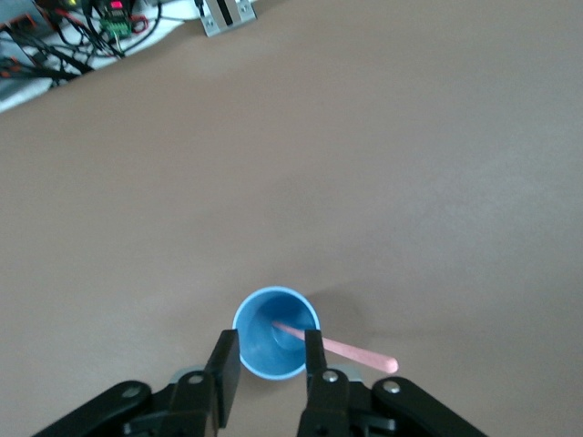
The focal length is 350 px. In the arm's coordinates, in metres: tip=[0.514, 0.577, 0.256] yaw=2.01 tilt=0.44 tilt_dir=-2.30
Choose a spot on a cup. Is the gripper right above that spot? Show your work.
Cup: at (260, 324)
Where the gripper would land: (322, 332)
Error right in the picture ≈ -0.064 m
Error up in the picture ≈ 0.010 m
Picture right, in the arm's axes = (cos(yaw), sin(yaw)) = (cos(2.01), sin(2.01)) = (-0.425, 0.905)
Picture up, in the arm's axes = (-sin(yaw), cos(yaw)) = (-0.905, -0.425)
Move = error right * picture right + error up * picture up = -0.064 * (-0.425, 0.905) + 0.010 * (-0.905, -0.425) = (0.018, -0.062) m
Goal = tip + move = (0.514, 0.577) + (0.018, -0.062) = (0.532, 0.515) m
Length of the move = sqrt(0.018^2 + (-0.062)^2) = 0.065 m
Lined up (within 0.02 m)? 0.065 >= 0.02, so no
